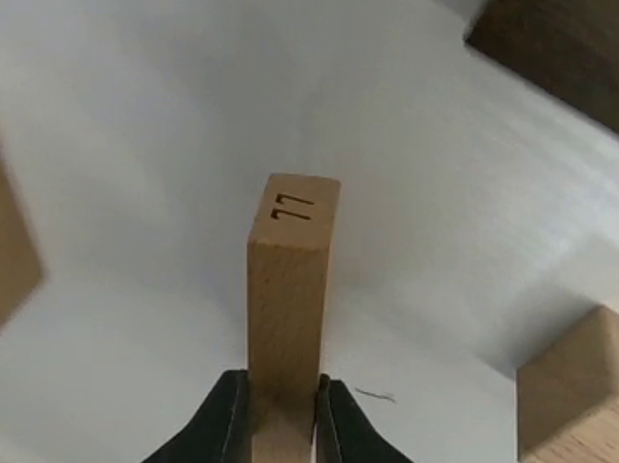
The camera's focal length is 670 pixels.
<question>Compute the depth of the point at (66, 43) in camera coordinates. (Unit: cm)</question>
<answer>approximately 14.7 centimetres</answer>
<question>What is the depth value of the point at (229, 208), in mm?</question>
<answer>approximately 160 millimetres</answer>
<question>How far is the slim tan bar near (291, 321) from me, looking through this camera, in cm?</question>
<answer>approximately 11.7 centimetres</answer>
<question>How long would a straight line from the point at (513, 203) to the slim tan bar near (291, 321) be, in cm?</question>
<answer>approximately 5.7 centimetres</answer>
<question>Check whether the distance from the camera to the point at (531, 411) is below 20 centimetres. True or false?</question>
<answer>true</answer>
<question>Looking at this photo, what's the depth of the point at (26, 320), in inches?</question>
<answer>approximately 7.8 inches</answer>
